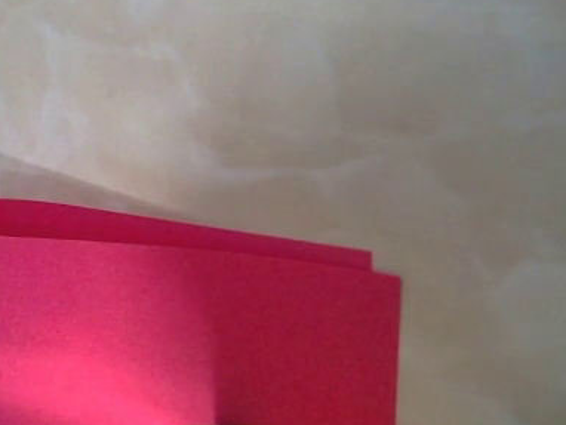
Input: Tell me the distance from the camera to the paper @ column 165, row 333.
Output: The camera is 0.088 meters from the paper @ column 165, row 333.
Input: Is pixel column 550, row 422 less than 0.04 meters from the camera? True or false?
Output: false
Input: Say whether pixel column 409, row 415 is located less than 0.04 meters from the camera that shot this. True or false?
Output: false
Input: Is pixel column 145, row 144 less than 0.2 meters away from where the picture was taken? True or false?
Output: true
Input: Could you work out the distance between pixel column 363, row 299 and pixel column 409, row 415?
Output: Best guess: 0.016 meters.
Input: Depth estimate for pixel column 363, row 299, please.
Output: Its depth is about 0.070 meters.
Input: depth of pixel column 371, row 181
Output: It's 0.065 meters away.
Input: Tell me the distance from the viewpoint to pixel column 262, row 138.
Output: Roughly 0.070 meters.
